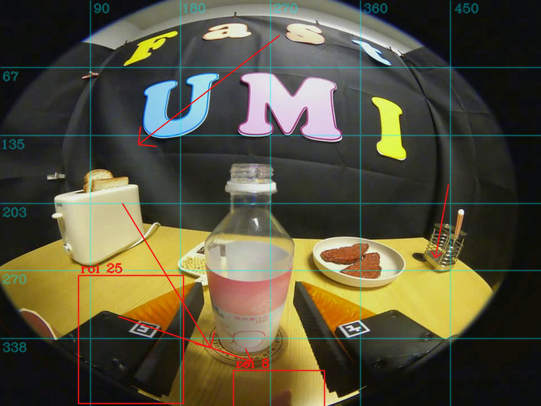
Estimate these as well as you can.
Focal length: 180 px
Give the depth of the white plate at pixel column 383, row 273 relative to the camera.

approximately 272 mm

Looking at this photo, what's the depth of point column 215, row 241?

approximately 103 mm

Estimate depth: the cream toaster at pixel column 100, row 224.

approximately 246 mm

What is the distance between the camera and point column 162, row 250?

approximately 329 mm

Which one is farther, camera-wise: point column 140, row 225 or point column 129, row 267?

point column 140, row 225

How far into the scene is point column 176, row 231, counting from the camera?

approximately 442 mm

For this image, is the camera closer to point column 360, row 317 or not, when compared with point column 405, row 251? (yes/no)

yes

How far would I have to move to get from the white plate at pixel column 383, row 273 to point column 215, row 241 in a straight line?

approximately 321 mm

